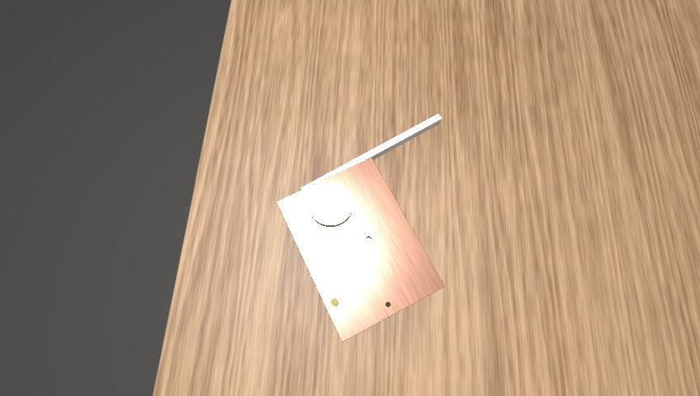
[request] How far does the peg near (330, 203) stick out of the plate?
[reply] 0.01 metres
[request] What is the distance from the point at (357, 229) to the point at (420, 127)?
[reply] 0.20 metres
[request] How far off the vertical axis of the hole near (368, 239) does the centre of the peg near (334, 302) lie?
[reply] 0.08 metres
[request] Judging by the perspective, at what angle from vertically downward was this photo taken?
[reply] 18 deg
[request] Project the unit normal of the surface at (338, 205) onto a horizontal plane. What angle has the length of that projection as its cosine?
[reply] 90 deg
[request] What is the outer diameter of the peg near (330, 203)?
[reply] 0.05 metres
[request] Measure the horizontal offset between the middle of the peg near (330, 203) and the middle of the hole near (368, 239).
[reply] 0.06 metres
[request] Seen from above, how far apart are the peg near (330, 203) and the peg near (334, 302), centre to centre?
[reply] 0.11 metres
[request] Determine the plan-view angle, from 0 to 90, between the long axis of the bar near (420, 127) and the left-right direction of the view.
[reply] 31 deg
